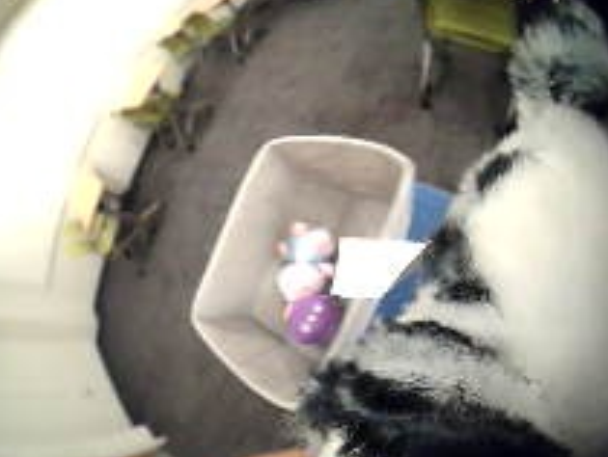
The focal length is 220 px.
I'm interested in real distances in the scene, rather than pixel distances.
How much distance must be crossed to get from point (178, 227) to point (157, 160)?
0.956 m

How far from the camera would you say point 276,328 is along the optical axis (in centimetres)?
39.0

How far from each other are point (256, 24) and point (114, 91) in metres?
1.877

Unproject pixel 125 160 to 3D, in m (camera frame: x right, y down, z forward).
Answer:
(-1.843, -0.743, 1.817)

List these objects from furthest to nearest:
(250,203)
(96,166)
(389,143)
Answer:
1. (96,166)
2. (389,143)
3. (250,203)

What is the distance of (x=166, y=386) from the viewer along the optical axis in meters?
1.212

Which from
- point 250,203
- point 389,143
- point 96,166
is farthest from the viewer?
point 96,166

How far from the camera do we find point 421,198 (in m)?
0.395

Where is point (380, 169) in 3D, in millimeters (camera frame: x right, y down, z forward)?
(105, -78, 298)

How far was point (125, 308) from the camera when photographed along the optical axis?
5.099 feet

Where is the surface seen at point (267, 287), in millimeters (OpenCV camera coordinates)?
(-66, 114, 419)

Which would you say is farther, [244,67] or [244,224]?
[244,67]

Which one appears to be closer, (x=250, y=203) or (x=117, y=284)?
(x=250, y=203)

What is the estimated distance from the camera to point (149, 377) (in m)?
1.277

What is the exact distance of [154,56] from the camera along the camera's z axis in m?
1.720

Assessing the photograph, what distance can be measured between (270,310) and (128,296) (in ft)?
6.430

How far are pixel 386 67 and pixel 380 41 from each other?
1.118 ft

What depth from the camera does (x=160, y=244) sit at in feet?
5.187

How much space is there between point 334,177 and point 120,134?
2.475 metres

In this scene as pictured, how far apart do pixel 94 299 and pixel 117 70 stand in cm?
260.8

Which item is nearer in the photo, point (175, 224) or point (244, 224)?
point (244, 224)

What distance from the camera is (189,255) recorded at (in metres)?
1.443

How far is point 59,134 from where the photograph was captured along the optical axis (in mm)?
1136
